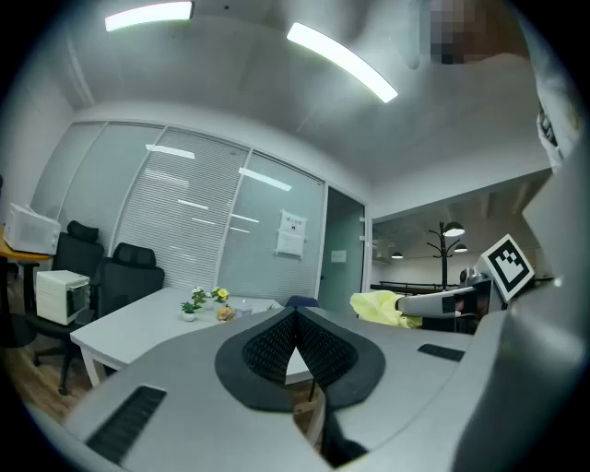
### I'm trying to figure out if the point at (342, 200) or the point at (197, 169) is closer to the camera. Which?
point at (197, 169)

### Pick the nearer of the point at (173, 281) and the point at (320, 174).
point at (173, 281)

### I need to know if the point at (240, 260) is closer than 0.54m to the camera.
no

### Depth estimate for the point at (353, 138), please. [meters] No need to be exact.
2.1

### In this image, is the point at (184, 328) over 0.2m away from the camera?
yes

